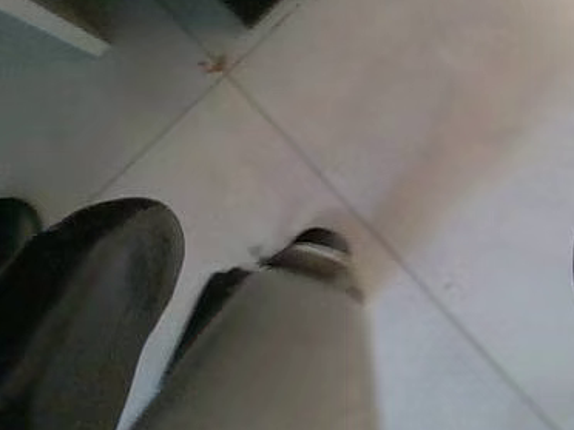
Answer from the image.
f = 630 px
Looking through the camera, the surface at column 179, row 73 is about 64.9 cm away.
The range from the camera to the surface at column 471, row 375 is 62.6 cm.
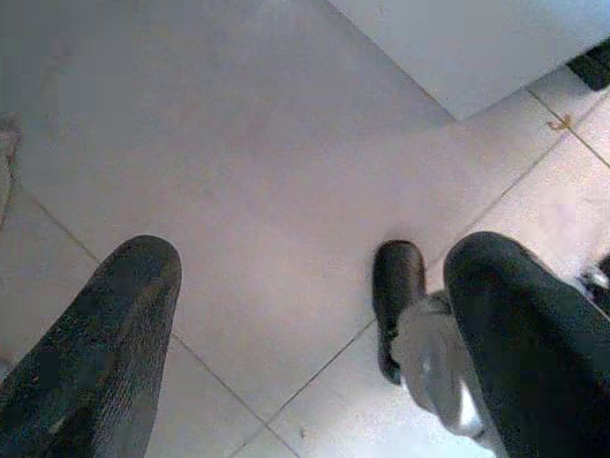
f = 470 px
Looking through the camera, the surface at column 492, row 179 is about 62.9 cm away.
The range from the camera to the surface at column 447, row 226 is 63.0 cm.
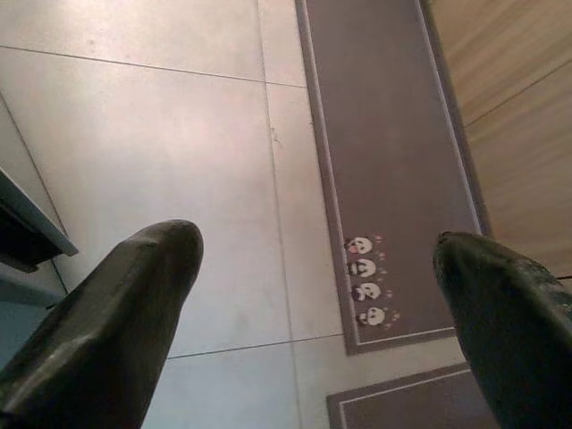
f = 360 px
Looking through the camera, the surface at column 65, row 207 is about 63.8 cm away.
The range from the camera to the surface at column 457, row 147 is 98.0 cm.
